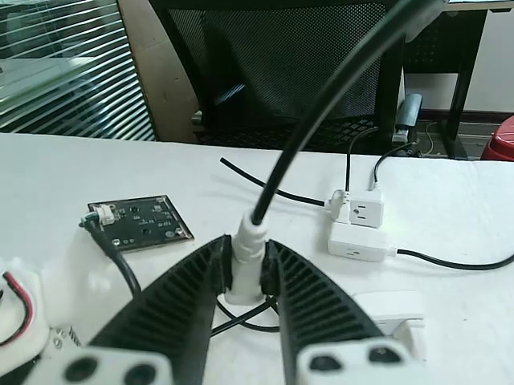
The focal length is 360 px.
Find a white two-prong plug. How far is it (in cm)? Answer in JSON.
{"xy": [246, 258], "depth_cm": 12.8}
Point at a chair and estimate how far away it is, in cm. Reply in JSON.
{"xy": [280, 64], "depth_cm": 67.4}
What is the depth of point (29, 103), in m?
0.879
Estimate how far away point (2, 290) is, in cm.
14.8
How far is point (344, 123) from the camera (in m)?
0.742
